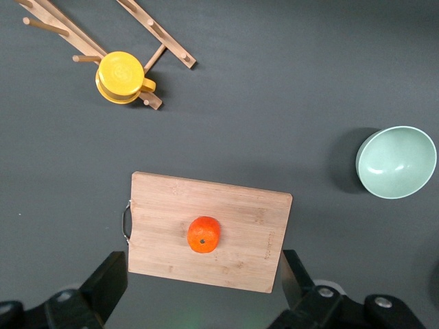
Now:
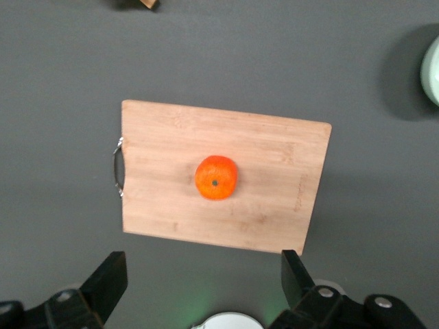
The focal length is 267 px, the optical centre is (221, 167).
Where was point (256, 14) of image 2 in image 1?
[236, 115]
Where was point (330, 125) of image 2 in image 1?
[291, 196]
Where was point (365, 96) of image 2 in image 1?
[317, 175]
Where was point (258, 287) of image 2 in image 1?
[236, 317]
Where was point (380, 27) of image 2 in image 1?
[326, 128]
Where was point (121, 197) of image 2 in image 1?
[128, 244]
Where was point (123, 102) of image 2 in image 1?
[133, 174]
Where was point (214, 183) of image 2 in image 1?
[201, 241]
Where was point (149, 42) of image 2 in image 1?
[155, 131]
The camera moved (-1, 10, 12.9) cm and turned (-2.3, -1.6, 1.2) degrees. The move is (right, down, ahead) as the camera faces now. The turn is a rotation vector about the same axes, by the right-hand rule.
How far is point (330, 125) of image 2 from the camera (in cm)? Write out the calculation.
Match in image 1: (291, 196)
Lens distortion: small
With the camera's turn undone = (291, 196) rotated by (2.3, 1.6, -1.2) degrees = (299, 184)
Shift in y = 184 - 125 = 59 px
Pixels from centre = 184 - 167 = 17 px
Depth = (focal length × move down - pixels from centre × move ahead) / shift = (267 × 10 - 17 × 12.9) / 59 = (2670 - 219.3) / 59 = 2450.7 / 59 = 41.5 cm
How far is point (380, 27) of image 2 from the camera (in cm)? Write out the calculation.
Match in image 1: (326, 128)
Lens distortion: small
With the camera's turn undone = (326, 128) rotated by (2.3, 1.6, -1.2) degrees = (334, 114)
Shift in y = 114 - 27 = 87 px
Pixels from centre = 114 - 167 = -53 px
Depth = (focal length × move down - pixels from centre × move ahead) / shift = (267 × 10 - (-53) × 12.9) / 87 = (2670 - (-683.7)) / 87 = 3353.7 / 87 = 38.5 cm
